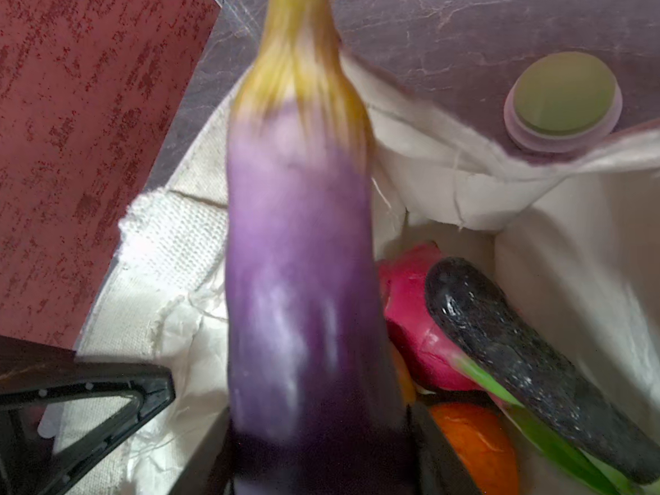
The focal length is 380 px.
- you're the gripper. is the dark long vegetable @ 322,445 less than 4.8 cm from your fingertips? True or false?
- True
